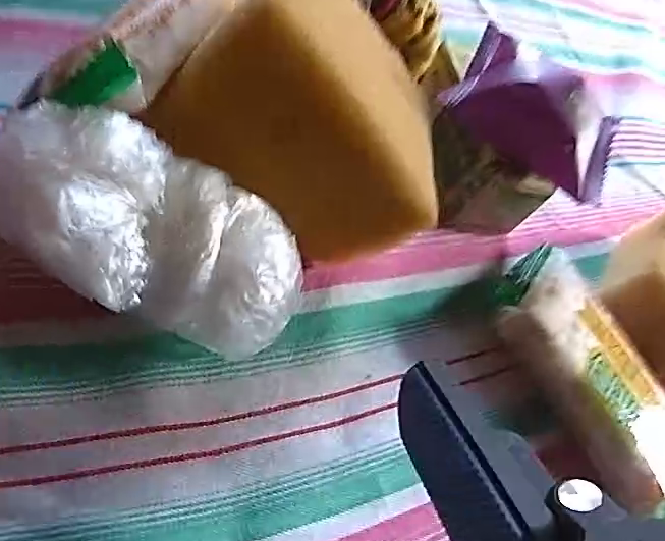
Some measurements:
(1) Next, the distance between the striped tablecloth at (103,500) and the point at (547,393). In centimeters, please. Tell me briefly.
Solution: Estimated: 14.3 cm.
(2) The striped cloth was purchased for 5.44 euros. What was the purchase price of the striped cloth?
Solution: 5.44 euros
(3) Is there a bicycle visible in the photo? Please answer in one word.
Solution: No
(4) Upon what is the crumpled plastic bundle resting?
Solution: On a striped cloth
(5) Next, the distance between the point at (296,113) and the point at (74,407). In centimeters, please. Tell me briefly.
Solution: Looks like 8.7 cm.
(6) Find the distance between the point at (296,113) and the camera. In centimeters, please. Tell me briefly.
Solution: 14.5 cm.
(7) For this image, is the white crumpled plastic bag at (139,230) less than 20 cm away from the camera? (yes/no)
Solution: Yes
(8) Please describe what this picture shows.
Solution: The picture shows several packaged items, a yellowish-brown block-like object and a bundle of clear crumpled plastic lying on a multicoloured striped cloth, with part of a dark gripper at the lower edge.
